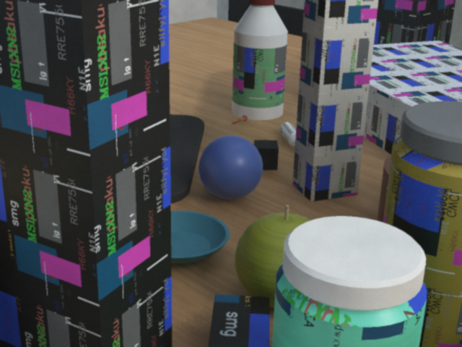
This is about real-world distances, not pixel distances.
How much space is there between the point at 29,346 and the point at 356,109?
0.36 m

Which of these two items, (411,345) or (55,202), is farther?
(411,345)

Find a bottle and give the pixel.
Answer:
[259,63]

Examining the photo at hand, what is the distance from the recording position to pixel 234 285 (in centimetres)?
49.1

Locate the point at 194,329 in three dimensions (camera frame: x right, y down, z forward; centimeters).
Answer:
(-2.3, 9.9, 44.4)

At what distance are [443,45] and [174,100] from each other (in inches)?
14.59

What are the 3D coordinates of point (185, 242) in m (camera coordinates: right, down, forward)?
(-0.035, 0.053, 0.539)

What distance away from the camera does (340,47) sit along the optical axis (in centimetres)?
57.0

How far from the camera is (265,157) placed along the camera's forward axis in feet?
2.23

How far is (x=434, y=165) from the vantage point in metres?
0.38

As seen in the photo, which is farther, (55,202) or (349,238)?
(349,238)

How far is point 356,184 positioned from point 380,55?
0.30 metres

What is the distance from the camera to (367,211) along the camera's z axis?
60.6cm

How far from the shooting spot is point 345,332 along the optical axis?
0.30 metres

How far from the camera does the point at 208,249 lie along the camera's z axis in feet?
1.74

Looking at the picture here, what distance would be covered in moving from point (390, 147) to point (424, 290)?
1.366 feet

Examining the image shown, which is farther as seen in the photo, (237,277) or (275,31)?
(275,31)

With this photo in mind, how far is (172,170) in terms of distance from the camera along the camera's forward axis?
0.65 metres

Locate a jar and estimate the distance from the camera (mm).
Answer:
(349, 285), 299 mm
